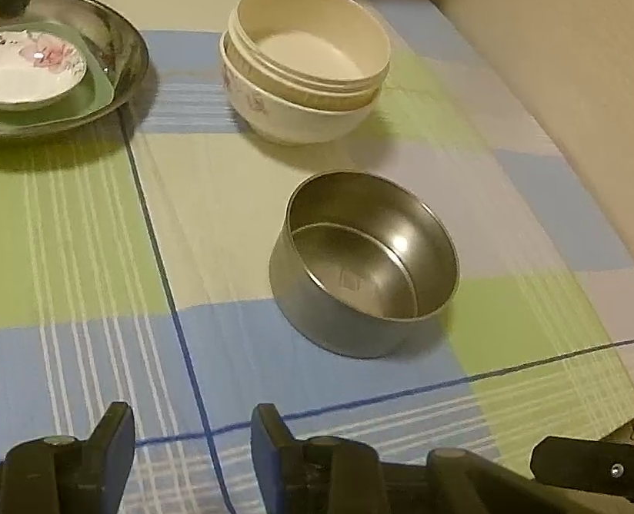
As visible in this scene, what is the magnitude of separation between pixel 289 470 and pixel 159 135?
13.59 inches

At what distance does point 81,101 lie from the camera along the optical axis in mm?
391

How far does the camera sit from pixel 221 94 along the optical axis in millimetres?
454

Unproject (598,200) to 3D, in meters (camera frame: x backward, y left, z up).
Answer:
(-0.580, -0.315, 0.062)

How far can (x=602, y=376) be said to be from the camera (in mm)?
415

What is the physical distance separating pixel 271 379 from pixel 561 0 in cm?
54.5

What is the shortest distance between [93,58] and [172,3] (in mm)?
147

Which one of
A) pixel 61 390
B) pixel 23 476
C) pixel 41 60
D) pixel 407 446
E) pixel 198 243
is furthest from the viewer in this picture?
pixel 41 60

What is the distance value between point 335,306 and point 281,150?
0.172 meters

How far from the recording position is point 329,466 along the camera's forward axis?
99mm

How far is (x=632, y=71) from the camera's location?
51.5 centimetres

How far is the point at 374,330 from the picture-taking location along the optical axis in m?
0.313

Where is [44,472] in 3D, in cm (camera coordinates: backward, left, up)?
(-8.1, 4.3, -3.5)

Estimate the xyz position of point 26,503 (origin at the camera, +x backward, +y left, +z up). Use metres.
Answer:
(-0.070, 0.041, -0.036)

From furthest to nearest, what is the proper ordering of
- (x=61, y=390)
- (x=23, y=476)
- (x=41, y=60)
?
(x=41, y=60) > (x=61, y=390) > (x=23, y=476)

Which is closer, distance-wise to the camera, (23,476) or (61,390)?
(23,476)

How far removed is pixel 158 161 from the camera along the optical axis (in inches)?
15.12

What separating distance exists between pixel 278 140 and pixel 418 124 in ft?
0.552

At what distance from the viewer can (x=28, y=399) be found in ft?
0.840

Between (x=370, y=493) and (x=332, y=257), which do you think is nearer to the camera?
(x=370, y=493)

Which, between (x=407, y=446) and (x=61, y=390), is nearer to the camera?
(x=61, y=390)

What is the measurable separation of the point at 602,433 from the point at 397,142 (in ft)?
0.966

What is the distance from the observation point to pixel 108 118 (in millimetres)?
399
